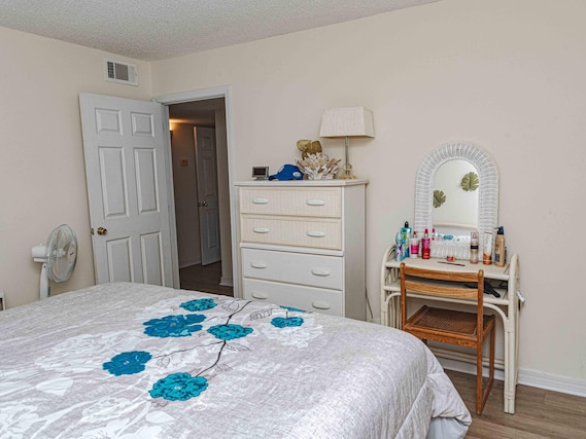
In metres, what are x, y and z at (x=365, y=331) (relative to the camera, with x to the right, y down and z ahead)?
(0.29, 0.45, 1.72)

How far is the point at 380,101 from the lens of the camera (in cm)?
300

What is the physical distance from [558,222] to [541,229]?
100 mm

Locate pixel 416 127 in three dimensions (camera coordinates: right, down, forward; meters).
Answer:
(0.84, -0.62, 2.89)

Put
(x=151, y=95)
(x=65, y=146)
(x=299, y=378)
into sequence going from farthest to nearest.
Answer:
(x=151, y=95) → (x=65, y=146) → (x=299, y=378)

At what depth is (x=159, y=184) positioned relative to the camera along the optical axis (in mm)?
3944

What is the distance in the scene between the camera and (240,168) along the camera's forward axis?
370 centimetres

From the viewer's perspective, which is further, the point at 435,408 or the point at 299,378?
the point at 435,408

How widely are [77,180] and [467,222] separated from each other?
2995 millimetres

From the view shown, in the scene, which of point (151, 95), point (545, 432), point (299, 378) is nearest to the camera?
point (299, 378)

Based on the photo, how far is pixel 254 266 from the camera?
3.14 m

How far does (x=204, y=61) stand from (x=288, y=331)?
2.84 m

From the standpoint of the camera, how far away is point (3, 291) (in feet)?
9.83

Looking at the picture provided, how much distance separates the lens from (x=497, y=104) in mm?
2639

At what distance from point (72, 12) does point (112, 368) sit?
93.8 inches

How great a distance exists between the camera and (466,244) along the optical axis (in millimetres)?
2773

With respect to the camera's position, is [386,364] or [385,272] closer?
[386,364]

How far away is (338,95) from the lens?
315 centimetres

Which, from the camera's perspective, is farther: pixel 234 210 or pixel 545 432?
pixel 234 210

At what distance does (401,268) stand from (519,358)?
1.06 m

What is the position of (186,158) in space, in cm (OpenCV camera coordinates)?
(-158, -91, 635)

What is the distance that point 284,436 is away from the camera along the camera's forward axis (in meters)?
1.06

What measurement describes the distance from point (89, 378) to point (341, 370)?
815 mm
